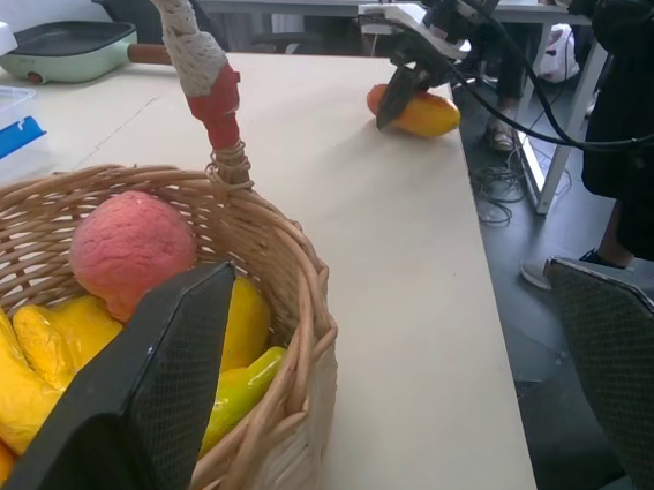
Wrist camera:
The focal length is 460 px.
<question>Report the depth value at the spot at column 471, row 302.
(A) 16.5 cm (B) 30.7 cm</question>
<answer>B</answer>
<question>Report the depth value at the spot at column 474, row 398.
(A) 25.0 cm (B) 12.8 cm</question>
<answer>A</answer>
<question>Report the depth value at the spot at column 290, row 354.
(A) 9.8 cm (B) 6.5 cm (C) 14.8 cm (D) 22.4 cm</question>
<answer>C</answer>
<question>Report the depth value at the spot at column 386, row 49.
(A) 44.8 cm (B) 24.7 cm (C) 13.6 cm (D) 7.5 cm</question>
<answer>A</answer>
<question>Report the depth value at the spot at column 380, row 470.
(A) 15.1 cm (B) 21.8 cm</question>
<answer>B</answer>
<question>Report the depth value at the spot at column 141, row 270.
(A) 10.4 cm (B) 45.6 cm (C) 5.0 cm (D) 21.8 cm</question>
<answer>D</answer>
